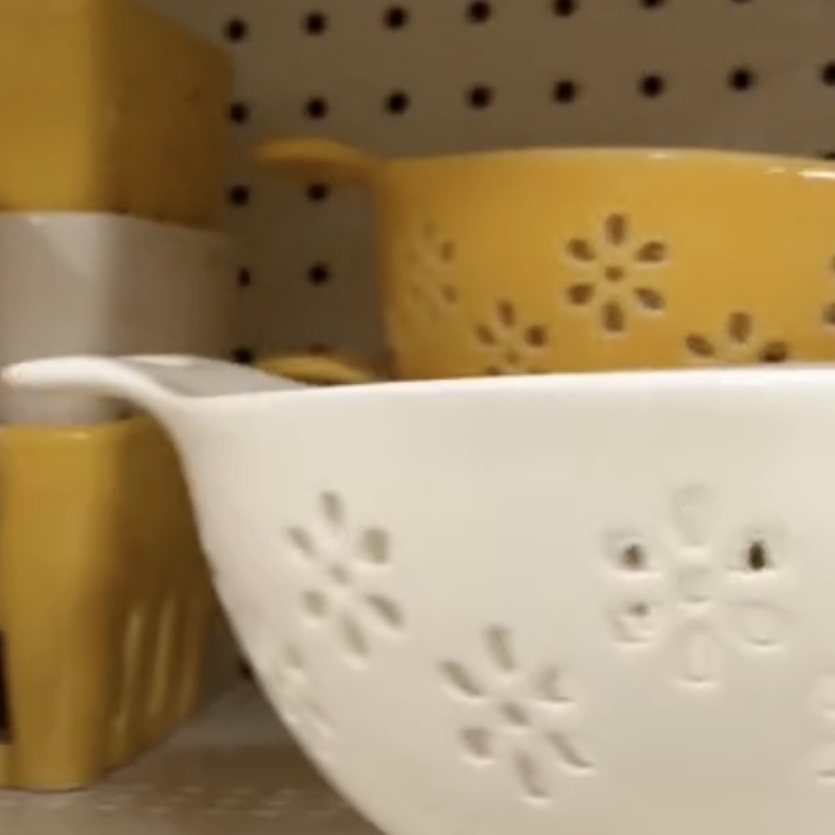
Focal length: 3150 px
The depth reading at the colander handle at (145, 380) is 54.5 centimetres.
